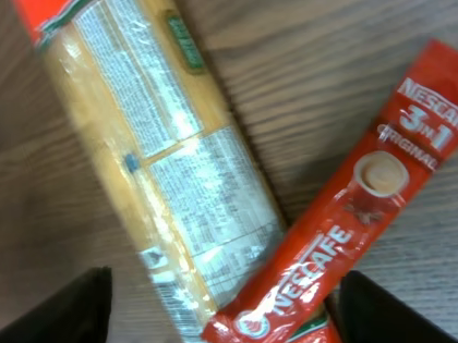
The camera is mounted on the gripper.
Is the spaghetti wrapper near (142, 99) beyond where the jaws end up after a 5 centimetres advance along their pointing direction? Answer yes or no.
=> Yes.
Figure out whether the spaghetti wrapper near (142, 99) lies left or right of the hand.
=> For the spaghetti wrapper near (142, 99), it's left.
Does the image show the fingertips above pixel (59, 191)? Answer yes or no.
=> No.
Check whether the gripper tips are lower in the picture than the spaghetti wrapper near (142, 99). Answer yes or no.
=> Yes.
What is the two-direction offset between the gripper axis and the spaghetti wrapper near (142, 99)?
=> It's 4.0 centimetres to the left and 2.8 centimetres up.
